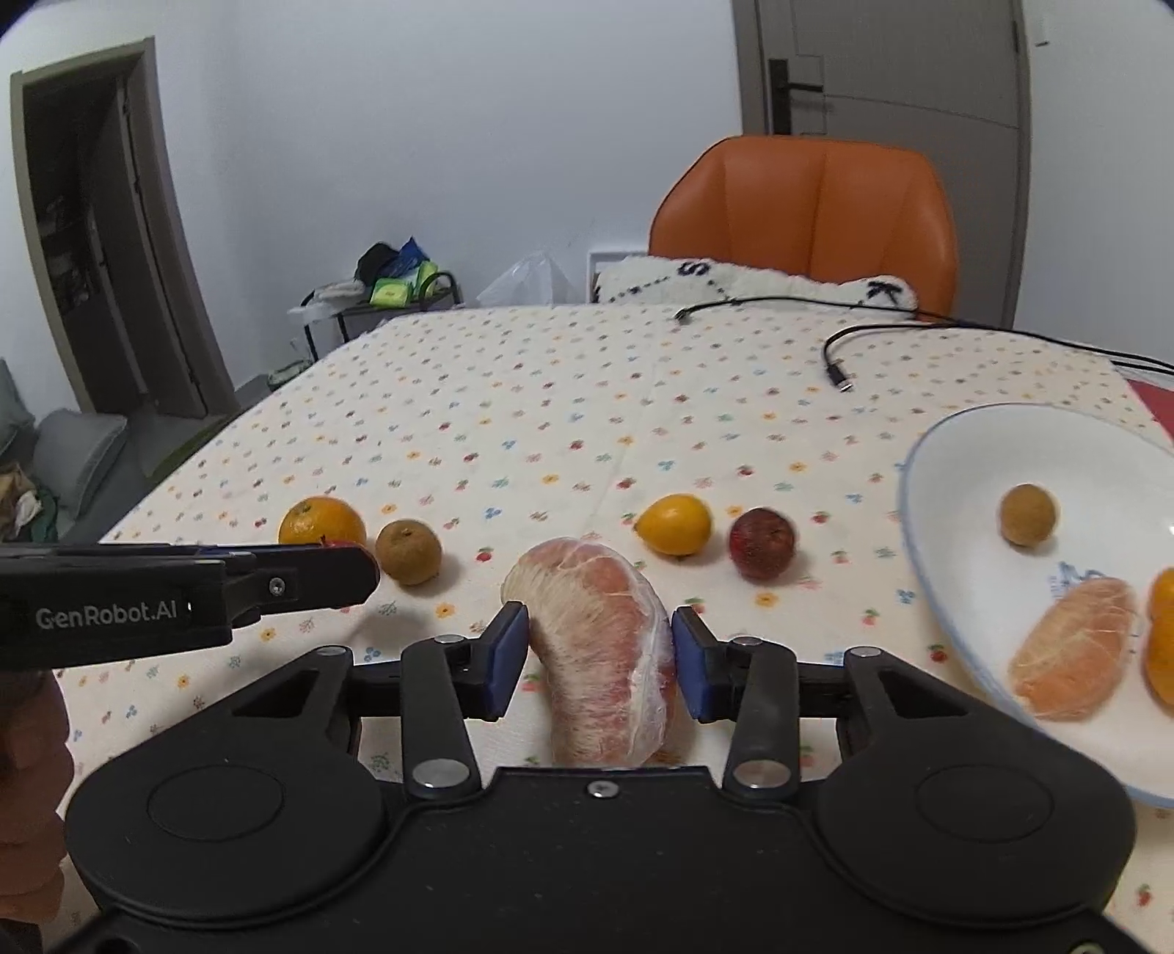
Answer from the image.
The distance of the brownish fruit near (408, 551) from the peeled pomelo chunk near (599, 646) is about 4.4 inches.
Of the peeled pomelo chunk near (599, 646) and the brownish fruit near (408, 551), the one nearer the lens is the peeled pomelo chunk.
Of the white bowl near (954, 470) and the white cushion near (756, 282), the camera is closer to the white bowl.
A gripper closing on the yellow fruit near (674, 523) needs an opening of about 1.0 inches.
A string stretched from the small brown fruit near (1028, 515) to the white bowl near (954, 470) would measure 1.5 inches.
